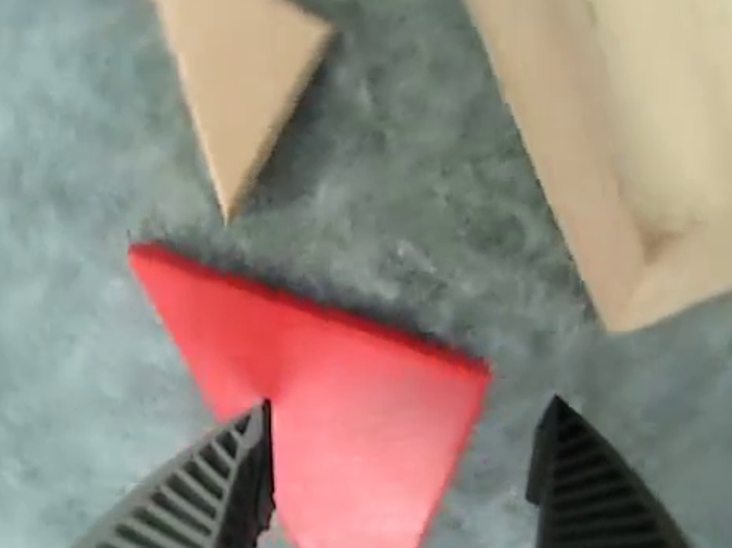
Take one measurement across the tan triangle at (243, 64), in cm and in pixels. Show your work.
Real span: about 2.5 cm
Opposite edges: (181, 85), (332, 36)
Span in pixels = sqrt((332 - 181)^2 + (85 - 36)^2) = 159 px
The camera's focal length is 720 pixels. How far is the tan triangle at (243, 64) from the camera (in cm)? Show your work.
Depth = focal length * real span / span in pixels = 720 * 2.5 / 159 = 11.3 cm
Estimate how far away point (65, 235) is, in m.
0.13
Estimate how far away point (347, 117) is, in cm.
12.4
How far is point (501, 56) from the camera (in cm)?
11.4
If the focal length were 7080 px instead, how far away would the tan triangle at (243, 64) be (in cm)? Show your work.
Depth = focal length * real span / span in pixels = 7080 * 2.5 / 159 = 111.3 cm
